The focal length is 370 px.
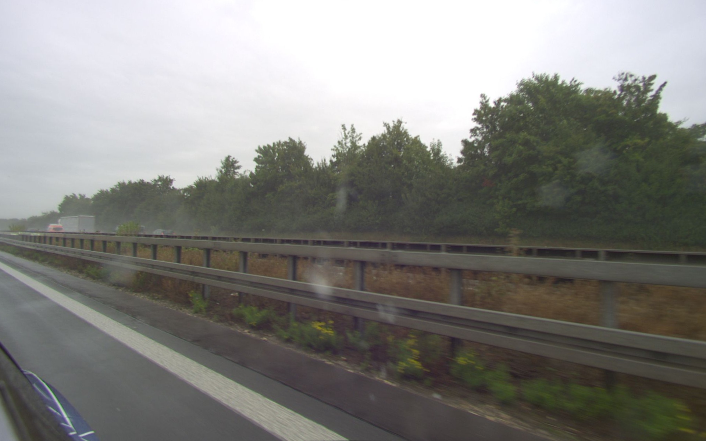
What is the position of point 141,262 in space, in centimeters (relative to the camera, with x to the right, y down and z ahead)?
(-484, 100, 861)

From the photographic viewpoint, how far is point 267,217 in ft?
156

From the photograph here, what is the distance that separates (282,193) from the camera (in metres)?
46.3

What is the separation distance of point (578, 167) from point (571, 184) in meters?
1.15

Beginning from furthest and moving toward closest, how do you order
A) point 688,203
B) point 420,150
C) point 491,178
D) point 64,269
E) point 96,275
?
point 420,150 → point 491,178 → point 688,203 → point 64,269 → point 96,275

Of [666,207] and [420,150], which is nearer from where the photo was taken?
[666,207]

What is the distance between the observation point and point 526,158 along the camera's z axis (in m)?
26.3

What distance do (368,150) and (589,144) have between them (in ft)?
62.0

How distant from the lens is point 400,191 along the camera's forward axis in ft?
110

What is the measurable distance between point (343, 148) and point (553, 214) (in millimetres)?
21150

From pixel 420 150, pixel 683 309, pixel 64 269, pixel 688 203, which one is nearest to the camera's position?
pixel 683 309

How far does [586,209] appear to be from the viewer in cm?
2399

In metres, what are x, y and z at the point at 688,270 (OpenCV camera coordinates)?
(2.41, 0.35, 2.60)

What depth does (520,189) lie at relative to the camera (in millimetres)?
27498

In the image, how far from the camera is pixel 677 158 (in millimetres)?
22522

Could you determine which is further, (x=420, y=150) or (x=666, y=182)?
(x=420, y=150)

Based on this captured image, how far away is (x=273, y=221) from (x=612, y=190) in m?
34.7

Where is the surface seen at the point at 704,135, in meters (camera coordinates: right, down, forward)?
(23.13, -5.30, 23.77)

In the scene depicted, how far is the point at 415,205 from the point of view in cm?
3154

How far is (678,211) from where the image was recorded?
21.3 metres

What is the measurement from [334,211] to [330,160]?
26.7 ft

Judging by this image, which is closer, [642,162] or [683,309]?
[683,309]

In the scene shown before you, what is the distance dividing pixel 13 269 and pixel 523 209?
28.9m
